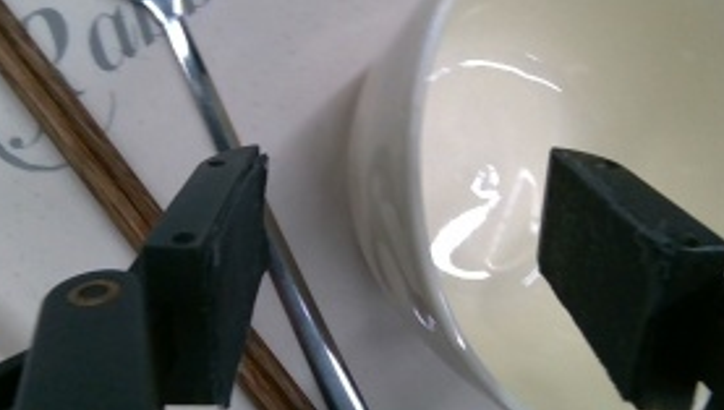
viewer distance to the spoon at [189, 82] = 14.2 cm.
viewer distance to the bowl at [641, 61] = 16.4 cm.
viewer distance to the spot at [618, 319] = 8.4 cm.
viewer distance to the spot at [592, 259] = 9.0 cm.
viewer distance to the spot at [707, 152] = 16.3 cm.
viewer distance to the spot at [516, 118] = 19.3 cm.
